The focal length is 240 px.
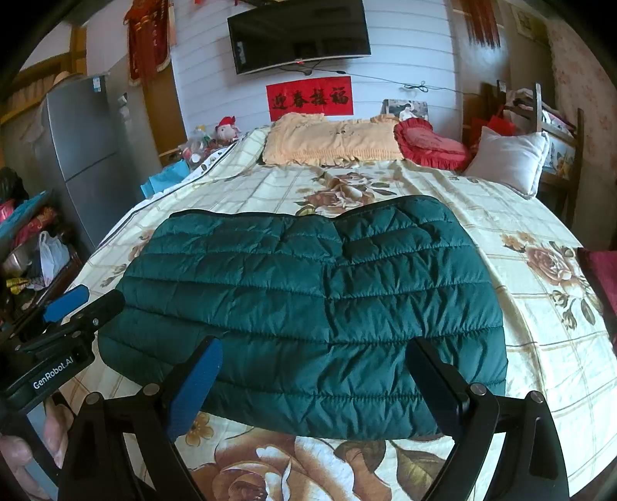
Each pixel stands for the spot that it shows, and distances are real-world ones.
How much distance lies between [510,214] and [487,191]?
14.5 cm

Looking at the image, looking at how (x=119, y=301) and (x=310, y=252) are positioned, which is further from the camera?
(x=310, y=252)

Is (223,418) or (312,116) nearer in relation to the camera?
(223,418)

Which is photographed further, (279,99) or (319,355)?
(279,99)

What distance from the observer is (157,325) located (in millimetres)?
198

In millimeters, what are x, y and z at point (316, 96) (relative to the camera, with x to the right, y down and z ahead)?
(30, -997, 1071)

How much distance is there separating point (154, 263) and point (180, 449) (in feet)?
0.72

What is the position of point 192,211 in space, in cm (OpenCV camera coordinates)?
(-18.2, -9.6, 32.5)

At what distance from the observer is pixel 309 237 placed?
260 millimetres

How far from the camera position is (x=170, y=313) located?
202 mm

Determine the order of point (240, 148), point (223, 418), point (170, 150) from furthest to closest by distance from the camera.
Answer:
point (170, 150), point (240, 148), point (223, 418)

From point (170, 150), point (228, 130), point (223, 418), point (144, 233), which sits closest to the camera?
point (223, 418)

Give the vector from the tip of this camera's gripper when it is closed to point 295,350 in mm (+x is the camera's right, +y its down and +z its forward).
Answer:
(-13, 21, 43)

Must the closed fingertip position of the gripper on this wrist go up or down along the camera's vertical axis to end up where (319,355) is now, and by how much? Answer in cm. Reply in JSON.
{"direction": "down", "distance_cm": 2.5}

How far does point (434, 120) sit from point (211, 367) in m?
1.47

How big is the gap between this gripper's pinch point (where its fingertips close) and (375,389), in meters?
0.07

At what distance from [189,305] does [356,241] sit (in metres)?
0.18

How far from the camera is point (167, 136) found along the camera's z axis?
130.5 cm

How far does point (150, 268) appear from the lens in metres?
0.24

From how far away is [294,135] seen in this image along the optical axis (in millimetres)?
1010

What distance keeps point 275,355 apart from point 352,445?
0.366ft

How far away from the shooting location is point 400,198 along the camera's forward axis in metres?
0.28

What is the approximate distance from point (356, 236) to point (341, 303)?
99mm

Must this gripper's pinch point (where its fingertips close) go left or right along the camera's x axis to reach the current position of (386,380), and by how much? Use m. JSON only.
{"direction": "right", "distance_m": 0.054}

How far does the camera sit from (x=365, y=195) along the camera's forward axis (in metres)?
0.54

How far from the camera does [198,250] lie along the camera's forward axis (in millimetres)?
253

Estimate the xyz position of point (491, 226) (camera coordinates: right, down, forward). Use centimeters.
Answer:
(39.1, -10.1, 39.8)
